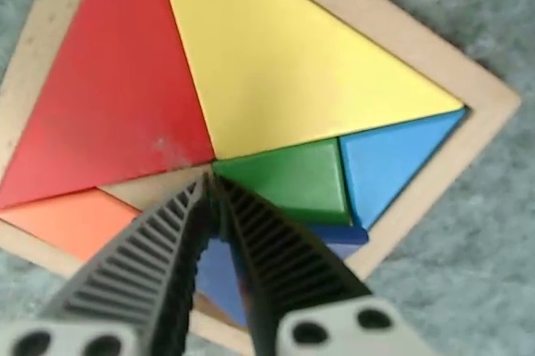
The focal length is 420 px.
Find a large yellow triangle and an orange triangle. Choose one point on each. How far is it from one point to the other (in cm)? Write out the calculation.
Large yellow triangle: at (285, 75), depth ≈ 10.8 cm
Orange triangle: at (77, 222), depth ≈ 12.6 cm
Difference across the image ≈ 7.4 cm
Depth difference = 12.6 - 10.8 = 1.8 cm
Straight-line distance = √(difference across the image² + depth difference²) = √(7.4² + 1.8²) = 7.6 cm
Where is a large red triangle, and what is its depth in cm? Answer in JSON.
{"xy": [117, 115], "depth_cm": 11.2}
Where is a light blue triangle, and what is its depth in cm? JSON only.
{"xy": [381, 158], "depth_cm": 11.7}
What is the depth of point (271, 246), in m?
0.10
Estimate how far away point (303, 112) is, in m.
0.11
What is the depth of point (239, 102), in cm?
11.1
